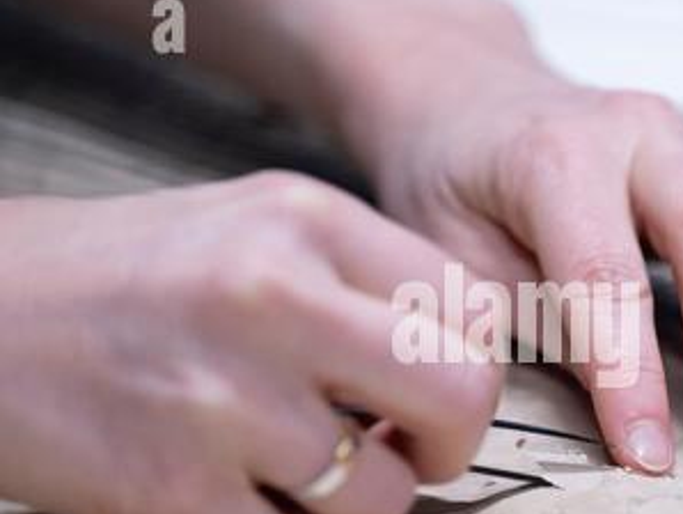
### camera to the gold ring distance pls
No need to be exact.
489 mm

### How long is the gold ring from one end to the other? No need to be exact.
19 mm

